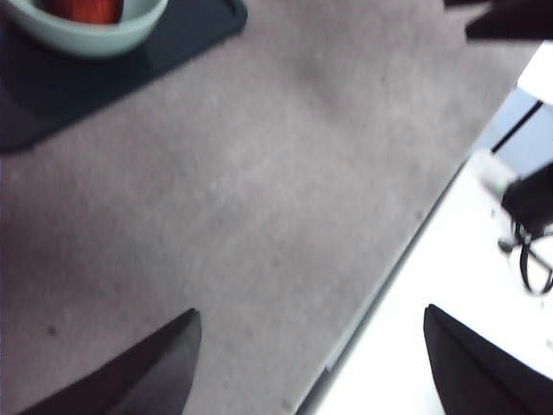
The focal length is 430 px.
How far the fingers are from the bowl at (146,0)?

33.2 centimeters

